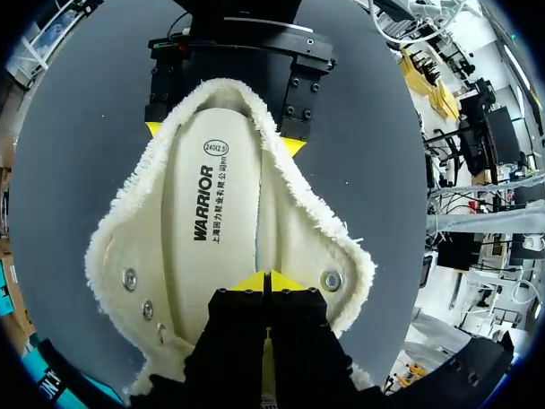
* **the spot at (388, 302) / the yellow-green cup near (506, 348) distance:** No yellow-green cup visible
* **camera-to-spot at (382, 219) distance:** 184 mm
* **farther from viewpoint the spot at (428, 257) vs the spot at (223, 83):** The spot at (428, 257)
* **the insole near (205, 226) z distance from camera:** 114 mm
